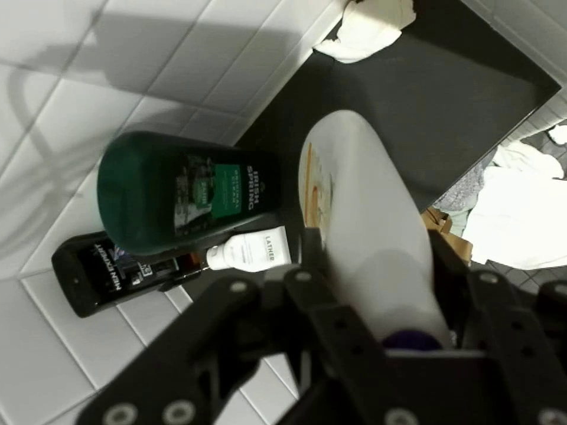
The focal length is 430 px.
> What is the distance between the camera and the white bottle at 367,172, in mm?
168
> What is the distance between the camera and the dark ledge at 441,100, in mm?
421
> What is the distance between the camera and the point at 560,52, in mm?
320
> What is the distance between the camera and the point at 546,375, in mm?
78
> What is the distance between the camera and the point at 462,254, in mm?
1073
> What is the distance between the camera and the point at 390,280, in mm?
128
